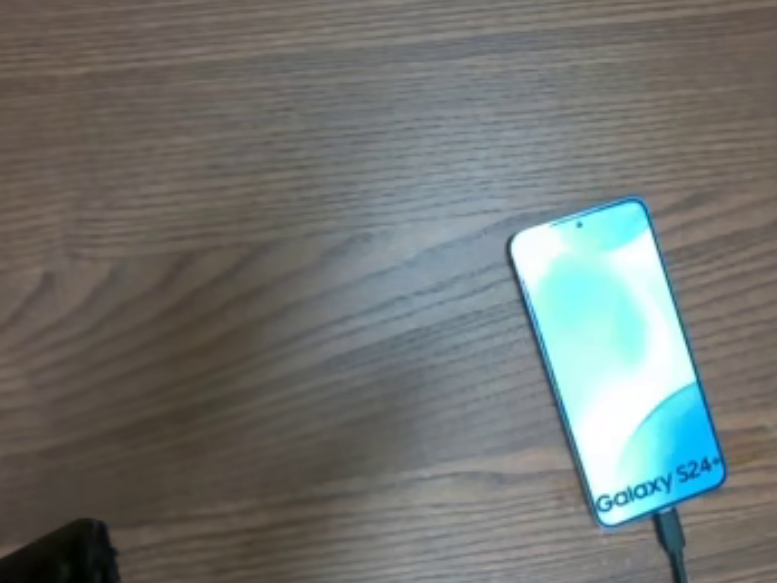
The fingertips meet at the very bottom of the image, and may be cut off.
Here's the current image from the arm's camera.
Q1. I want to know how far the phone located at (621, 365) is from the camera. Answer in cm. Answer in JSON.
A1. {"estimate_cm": 37.1}

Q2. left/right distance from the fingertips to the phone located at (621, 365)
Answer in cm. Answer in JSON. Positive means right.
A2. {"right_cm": 7.8}

